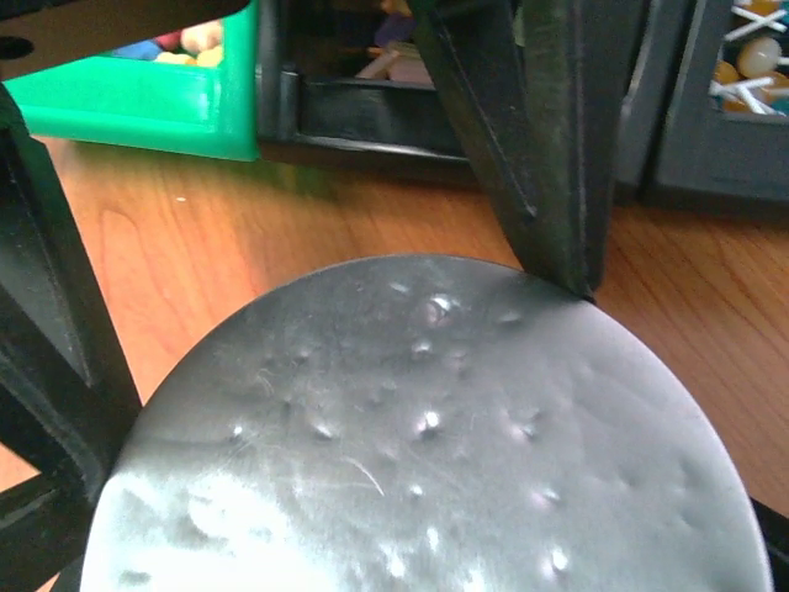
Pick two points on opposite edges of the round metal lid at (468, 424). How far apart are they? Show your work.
Actual size ~ 8.2 cm
Endpoints: (137, 424), (709, 424)
Size in pixels = 709 - 137 = 572 px
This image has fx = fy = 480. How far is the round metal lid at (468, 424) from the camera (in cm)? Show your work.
Distance = focal length * actual size / size in pixels = 480 * 8.2 / 572 = 6.9 cm
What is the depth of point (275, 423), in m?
0.070
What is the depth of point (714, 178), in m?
0.134
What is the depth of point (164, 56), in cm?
21.4
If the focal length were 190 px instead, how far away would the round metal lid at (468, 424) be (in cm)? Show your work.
Distance = focal length * actual size / size in pixels = 190 * 8.2 / 572 = 2.7 cm
